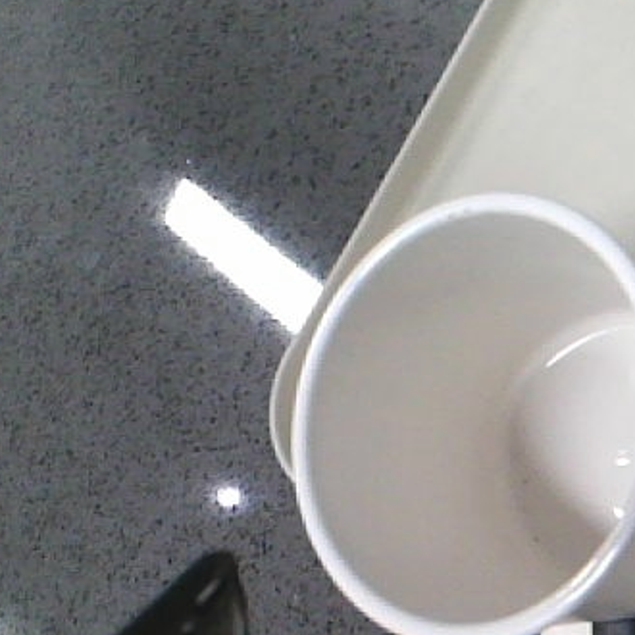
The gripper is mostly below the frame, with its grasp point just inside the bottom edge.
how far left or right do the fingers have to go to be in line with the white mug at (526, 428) 0.7 in to the right
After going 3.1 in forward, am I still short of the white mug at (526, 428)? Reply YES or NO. YES
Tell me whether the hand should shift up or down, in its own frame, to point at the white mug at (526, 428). down
